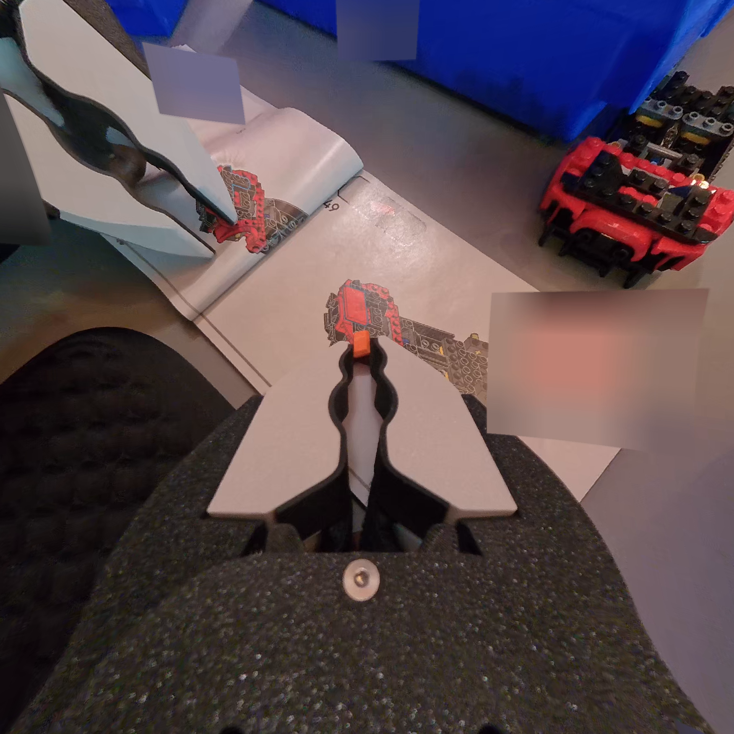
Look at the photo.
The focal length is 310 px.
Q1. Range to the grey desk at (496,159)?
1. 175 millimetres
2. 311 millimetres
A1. 1.

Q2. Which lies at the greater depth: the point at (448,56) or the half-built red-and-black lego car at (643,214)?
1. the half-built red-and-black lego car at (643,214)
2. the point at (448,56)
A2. 2.

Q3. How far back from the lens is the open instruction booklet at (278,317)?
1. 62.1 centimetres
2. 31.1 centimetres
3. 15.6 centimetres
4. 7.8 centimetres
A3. 3.

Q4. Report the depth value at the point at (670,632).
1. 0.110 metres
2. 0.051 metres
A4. 1.

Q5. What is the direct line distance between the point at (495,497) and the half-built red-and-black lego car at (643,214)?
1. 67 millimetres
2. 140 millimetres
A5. 2.

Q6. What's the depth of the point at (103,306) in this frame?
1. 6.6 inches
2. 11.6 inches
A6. 1.

